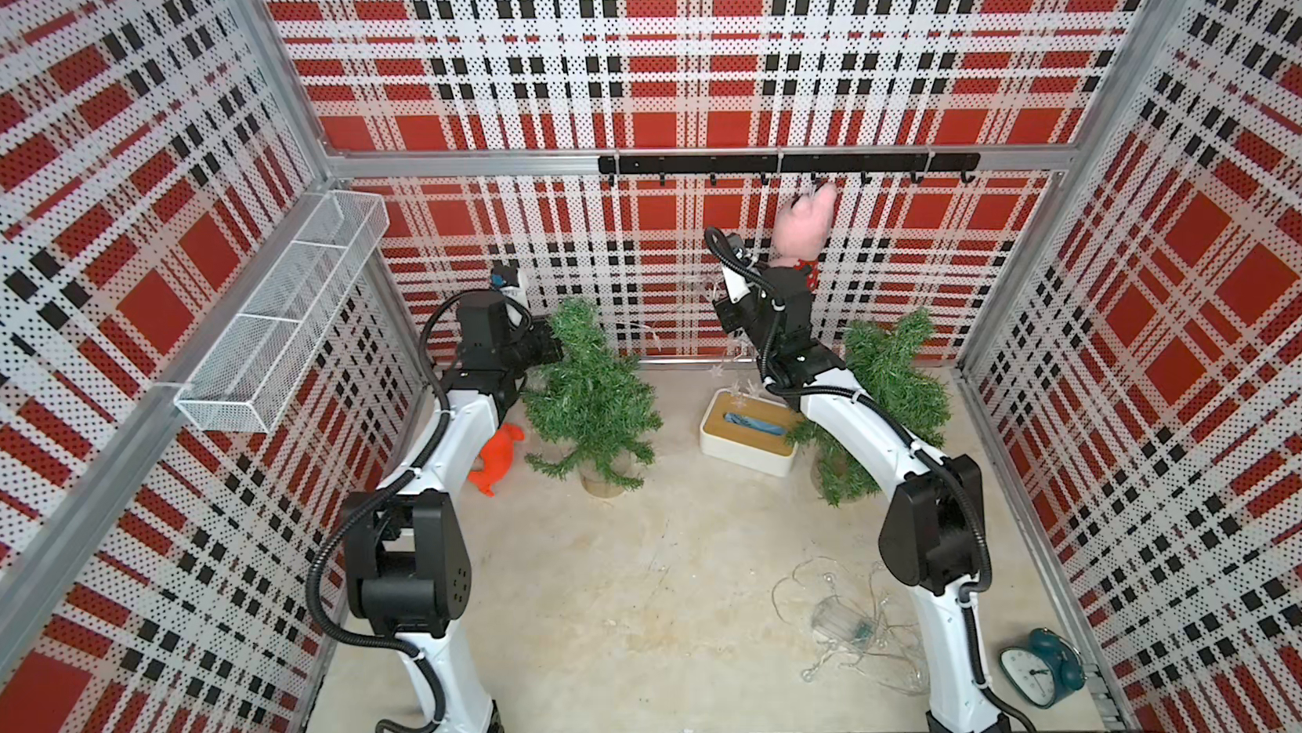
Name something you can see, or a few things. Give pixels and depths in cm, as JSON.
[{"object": "teal alarm clock", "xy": [1043, 669], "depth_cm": 77.0}]
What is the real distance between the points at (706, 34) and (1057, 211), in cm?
64.7
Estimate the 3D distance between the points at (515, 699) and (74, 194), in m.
0.763
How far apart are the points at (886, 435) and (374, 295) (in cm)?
95.7
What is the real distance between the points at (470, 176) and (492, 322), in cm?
38.3
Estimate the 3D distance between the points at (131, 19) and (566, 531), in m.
0.825
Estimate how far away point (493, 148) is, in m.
0.909
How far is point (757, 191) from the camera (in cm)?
98.7
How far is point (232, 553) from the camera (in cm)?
73.6
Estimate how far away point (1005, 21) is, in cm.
78.6
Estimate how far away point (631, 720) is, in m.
0.800
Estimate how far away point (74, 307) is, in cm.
54.7
